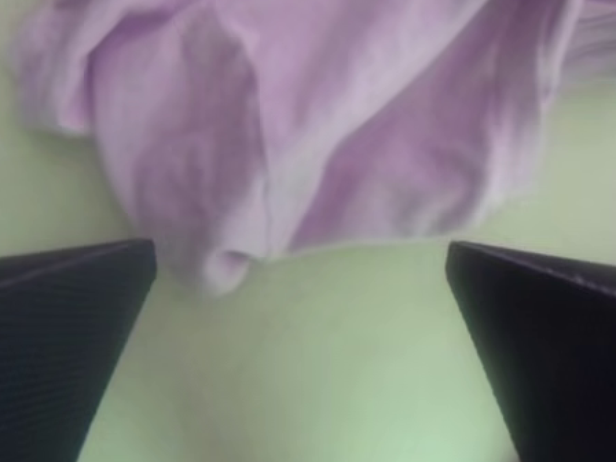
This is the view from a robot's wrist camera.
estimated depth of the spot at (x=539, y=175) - 175 mm
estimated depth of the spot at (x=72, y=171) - 197 mm
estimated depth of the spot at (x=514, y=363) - 82 mm
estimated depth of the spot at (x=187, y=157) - 162 mm
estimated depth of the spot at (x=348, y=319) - 205 mm
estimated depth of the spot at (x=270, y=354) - 215 mm
